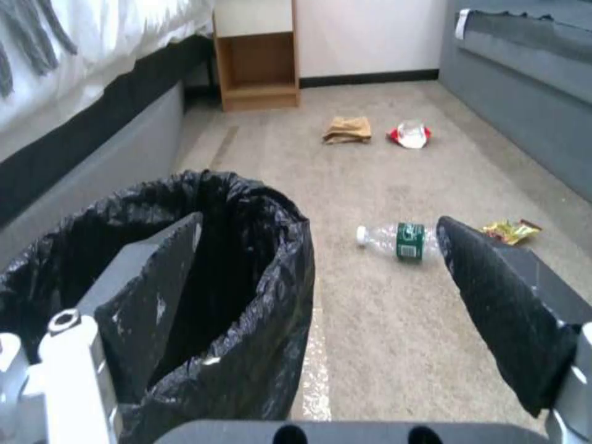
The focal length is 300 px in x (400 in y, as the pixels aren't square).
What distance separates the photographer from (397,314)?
571 millimetres

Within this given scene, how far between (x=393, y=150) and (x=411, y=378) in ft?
2.473

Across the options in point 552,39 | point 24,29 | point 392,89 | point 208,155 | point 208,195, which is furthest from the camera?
point 392,89

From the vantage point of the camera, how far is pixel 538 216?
2.501 feet

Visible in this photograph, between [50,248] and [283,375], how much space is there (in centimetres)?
25.2

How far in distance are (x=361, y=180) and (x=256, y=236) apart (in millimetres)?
674

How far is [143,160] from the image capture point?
2.842 feet

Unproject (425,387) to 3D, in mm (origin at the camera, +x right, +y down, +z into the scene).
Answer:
(197, 192, 465)

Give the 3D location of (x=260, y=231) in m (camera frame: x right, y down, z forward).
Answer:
(-0.042, 0.006, 0.332)

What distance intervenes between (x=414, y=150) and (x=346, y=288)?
640 millimetres

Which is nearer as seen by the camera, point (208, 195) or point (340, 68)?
point (208, 195)

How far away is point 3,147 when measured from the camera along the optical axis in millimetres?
449

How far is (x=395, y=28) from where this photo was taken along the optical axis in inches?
65.91

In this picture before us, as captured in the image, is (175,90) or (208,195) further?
(175,90)

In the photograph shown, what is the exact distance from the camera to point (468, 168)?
3.167ft

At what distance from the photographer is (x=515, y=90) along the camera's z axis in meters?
1.015

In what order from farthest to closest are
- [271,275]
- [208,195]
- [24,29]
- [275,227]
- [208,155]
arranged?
1. [208,155]
2. [24,29]
3. [208,195]
4. [275,227]
5. [271,275]

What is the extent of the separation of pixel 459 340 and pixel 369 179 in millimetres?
506

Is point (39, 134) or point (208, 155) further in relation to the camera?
point (208, 155)

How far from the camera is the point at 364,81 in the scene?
5.859 ft

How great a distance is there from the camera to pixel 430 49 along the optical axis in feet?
5.610

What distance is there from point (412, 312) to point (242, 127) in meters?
1.038

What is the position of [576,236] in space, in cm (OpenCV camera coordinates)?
(65.2, 2.3, 70.0)
